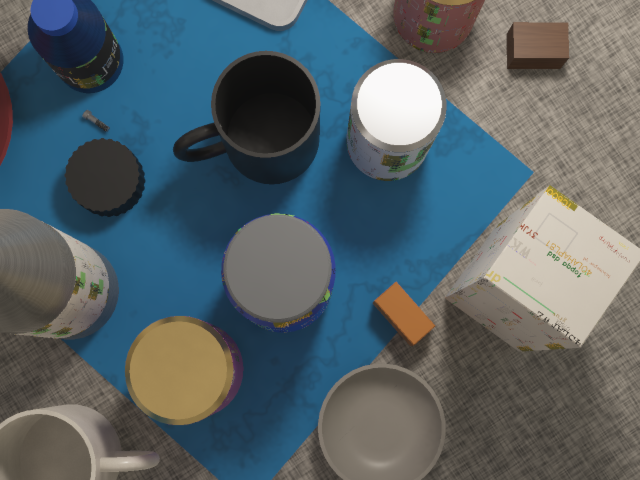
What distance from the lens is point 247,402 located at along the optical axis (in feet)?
2.69

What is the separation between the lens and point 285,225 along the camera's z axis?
703 mm

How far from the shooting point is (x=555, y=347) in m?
0.69

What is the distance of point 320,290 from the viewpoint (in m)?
0.70

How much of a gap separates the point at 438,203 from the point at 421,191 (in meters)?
0.02

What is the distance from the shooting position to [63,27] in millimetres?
729

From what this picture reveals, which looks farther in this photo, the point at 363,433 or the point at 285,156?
the point at 363,433

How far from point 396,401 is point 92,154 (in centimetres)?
30.3

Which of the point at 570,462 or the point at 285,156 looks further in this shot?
the point at 570,462

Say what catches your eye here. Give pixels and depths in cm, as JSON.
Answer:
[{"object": "bottle", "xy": [75, 43], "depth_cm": 75.2}]

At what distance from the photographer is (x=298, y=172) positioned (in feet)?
2.71

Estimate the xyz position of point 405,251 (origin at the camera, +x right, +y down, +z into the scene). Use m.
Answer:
(0.068, 0.009, 0.834)

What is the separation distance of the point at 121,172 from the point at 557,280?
352 mm

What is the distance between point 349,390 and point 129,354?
0.18 meters

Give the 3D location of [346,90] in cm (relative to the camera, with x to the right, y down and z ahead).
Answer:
(2.1, -12.1, 85.0)

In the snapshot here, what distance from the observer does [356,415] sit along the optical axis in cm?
81.5

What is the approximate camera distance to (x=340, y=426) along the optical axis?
812 mm

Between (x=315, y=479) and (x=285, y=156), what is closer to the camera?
(x=285, y=156)
